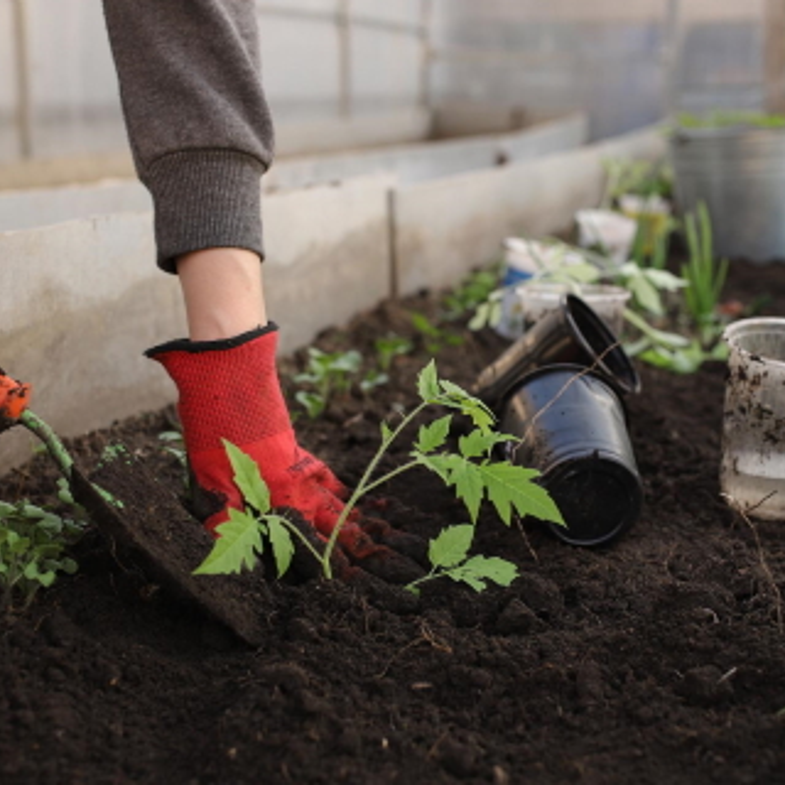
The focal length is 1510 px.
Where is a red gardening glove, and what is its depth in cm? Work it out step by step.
Pixel: (266, 437)
Opposite edges: (172, 342), (393, 580)
Apparent size = √((393 − 172)² + (580 − 342)²) = 325 px
Real size ≈ 20.4 cm
Distance from the camera = focal length × real size / apparent size = 1510 × 20.4 / 325 = 94.8 cm
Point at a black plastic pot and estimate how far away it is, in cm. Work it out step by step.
Pixel: (577, 450)
Opposite edges: (540, 369), (614, 538)
Apparent size = √((614 − 540)² + (538 − 369)²) = 184 px
Real size ≈ 12.1 cm
Distance from the camera = focal length × real size / apparent size = 1510 × 12.1 / 184 = 99.3 cm
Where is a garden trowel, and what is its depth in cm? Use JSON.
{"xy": [143, 521], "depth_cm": 87.2}
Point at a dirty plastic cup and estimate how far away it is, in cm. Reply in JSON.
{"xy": [783, 413], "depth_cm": 102.8}
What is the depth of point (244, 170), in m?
0.95
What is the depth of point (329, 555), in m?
0.90
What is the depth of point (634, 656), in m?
0.85
